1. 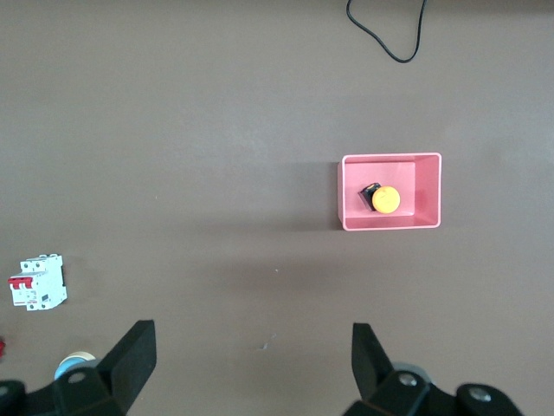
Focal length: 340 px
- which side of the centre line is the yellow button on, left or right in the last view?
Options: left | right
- right
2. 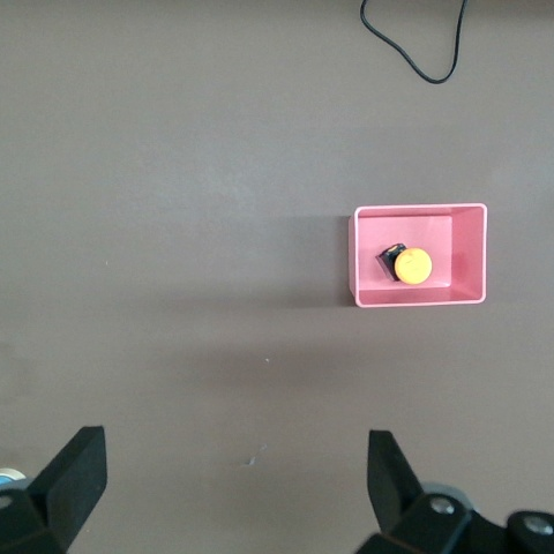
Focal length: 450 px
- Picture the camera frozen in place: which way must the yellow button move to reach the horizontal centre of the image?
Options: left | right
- left
